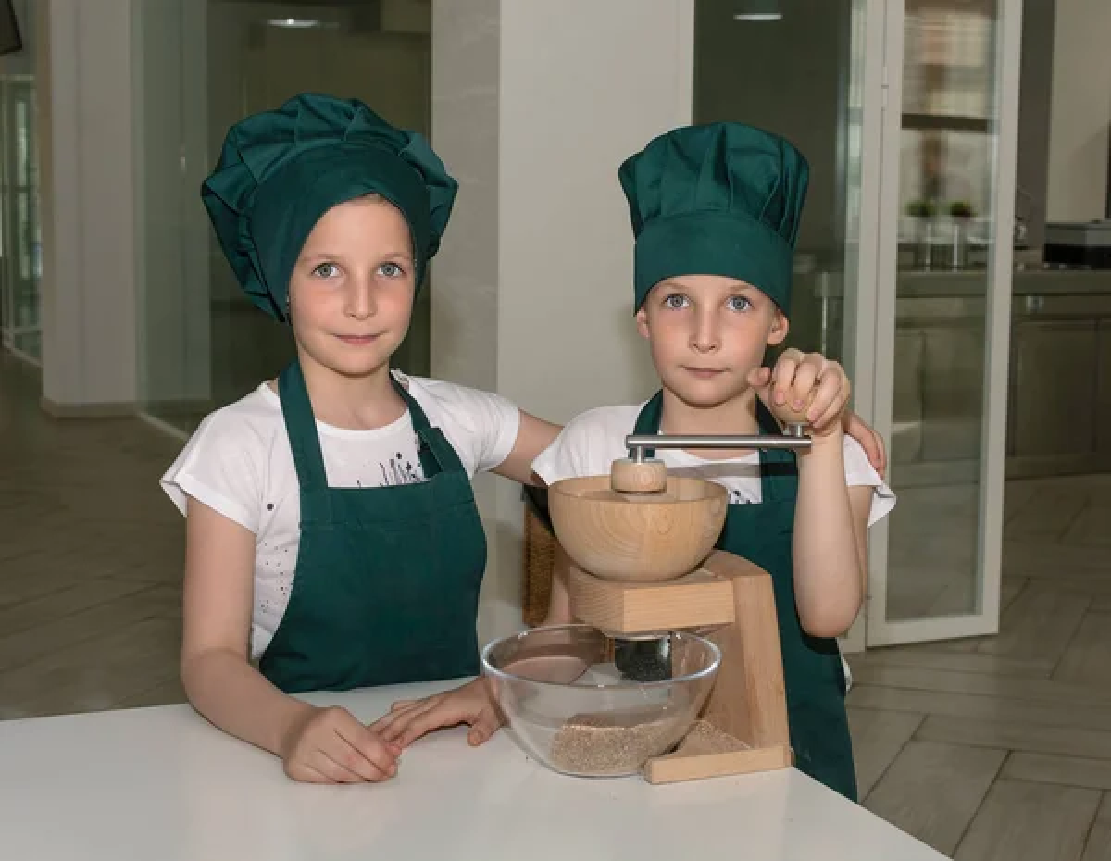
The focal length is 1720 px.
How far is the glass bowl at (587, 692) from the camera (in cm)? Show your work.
Opposite edges: (481, 663), (720, 663)
Actual size ≈ 18.0 cm
Apparent size = 720 − 481 = 239 px
Distance from the camera = focal length × actual size ÷ apparent size = 1720 × 18.0 ÷ 239 = 129.5 cm
